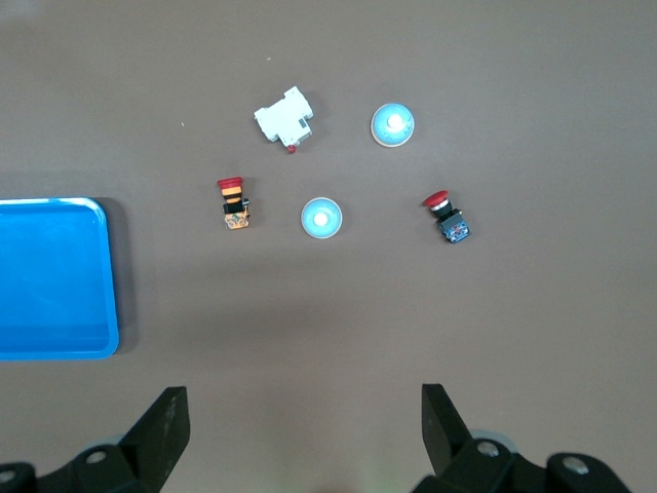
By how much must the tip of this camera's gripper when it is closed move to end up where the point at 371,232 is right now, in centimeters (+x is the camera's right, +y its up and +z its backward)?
(7.5, 8.4, -46.8)

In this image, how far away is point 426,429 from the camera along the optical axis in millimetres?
140

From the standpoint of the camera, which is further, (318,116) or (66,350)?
(66,350)

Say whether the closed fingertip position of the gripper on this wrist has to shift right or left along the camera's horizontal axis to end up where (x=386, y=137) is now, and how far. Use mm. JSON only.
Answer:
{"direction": "right", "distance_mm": 92}

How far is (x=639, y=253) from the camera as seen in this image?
2.026 feet

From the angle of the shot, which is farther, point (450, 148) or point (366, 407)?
point (366, 407)

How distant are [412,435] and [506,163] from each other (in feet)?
1.556

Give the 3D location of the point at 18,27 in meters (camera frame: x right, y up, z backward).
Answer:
(-0.480, 0.340, -0.609)

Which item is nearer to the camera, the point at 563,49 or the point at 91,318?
the point at 563,49

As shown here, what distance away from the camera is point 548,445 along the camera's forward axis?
0.668 meters

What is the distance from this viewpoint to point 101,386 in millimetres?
685

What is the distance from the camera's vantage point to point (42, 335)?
0.672 metres

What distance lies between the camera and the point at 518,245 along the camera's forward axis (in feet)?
2.047

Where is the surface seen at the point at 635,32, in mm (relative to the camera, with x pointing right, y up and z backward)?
(444, 314, -575)

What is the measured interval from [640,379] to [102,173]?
3.076ft

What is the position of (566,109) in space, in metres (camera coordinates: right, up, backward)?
(0.355, 0.209, -0.593)

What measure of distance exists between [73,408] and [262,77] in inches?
25.64

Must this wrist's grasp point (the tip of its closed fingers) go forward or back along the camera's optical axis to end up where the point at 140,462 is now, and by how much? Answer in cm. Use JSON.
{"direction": "back", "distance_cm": 5.1}

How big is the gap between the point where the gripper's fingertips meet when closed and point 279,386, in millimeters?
543

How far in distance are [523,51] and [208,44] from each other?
47.2 centimetres

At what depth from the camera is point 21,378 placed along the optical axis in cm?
68.9

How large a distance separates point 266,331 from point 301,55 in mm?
438

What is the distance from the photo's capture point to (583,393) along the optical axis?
0.653 meters

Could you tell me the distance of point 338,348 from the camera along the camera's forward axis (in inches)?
25.96

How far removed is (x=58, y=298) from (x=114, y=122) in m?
0.308
